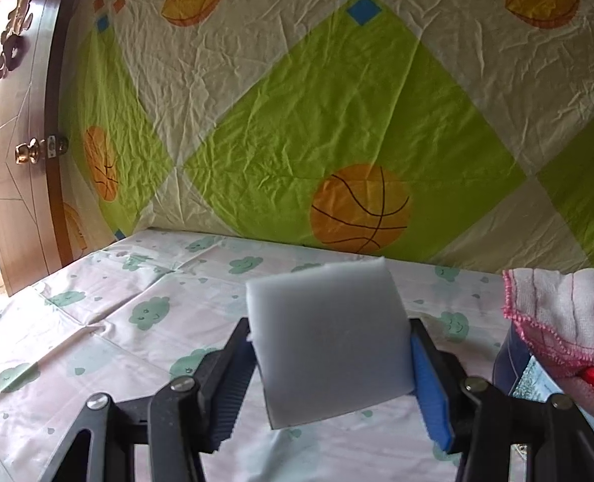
Which one is deeper in the image, the spot at pixel (x=477, y=21) or the spot at pixel (x=430, y=472)?
Answer:
the spot at pixel (x=477, y=21)
What depth would a depth sensor at the camera report for the spot at pixel (x=518, y=89)?
Answer:
30.0cm
Is the spot at pixel (x=343, y=5) set back farther from the camera than the spot at pixel (x=330, y=422)? Answer yes or no.
Answer:
yes
How far away does the spot at pixel (x=292, y=243) sit from the point where this was shot?
Answer:
51.0cm
So how far away from us is the spot at pixel (x=454, y=155) in this picture?
Answer:
36.5cm
how far apart the spot at pixel (x=518, y=89) and the spot at pixel (x=454, y=155)
Answer:
14.3cm
